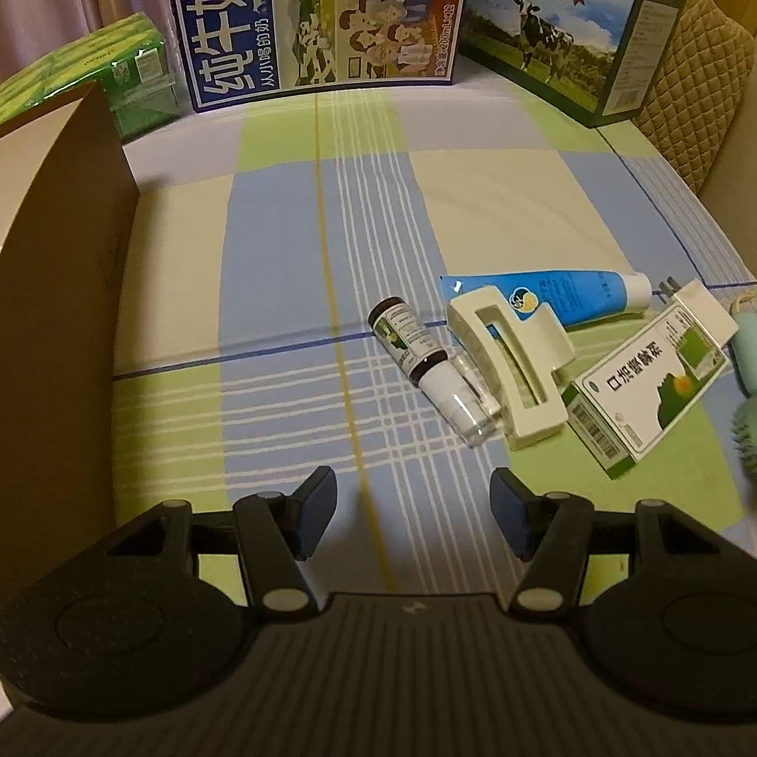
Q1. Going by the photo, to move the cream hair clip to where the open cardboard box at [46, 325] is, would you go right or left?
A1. left

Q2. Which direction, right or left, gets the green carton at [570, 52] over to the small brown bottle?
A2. left

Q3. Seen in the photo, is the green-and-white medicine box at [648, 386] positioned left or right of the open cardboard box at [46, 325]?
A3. right

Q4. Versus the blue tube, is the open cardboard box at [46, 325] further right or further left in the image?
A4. left

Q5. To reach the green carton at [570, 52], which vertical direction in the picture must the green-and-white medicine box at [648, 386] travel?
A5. up

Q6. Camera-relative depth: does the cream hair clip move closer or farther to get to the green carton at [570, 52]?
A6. farther

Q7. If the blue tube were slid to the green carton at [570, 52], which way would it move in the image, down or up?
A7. up

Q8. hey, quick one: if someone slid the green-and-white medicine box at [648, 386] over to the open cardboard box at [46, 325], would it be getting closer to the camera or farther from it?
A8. closer

